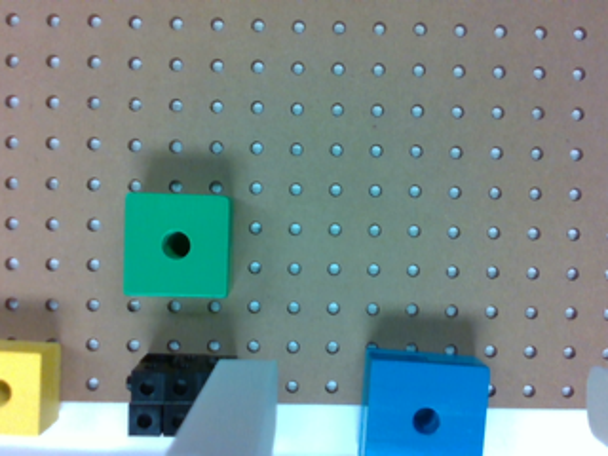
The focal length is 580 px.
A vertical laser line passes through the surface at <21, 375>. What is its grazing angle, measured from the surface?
approximately 89 degrees
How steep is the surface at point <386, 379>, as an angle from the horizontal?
approximately 1 degree
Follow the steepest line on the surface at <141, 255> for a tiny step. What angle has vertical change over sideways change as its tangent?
approximately 0 degrees
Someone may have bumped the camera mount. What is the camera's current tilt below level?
approximately 88 degrees
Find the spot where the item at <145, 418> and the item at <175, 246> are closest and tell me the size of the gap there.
approximately 0.06 m
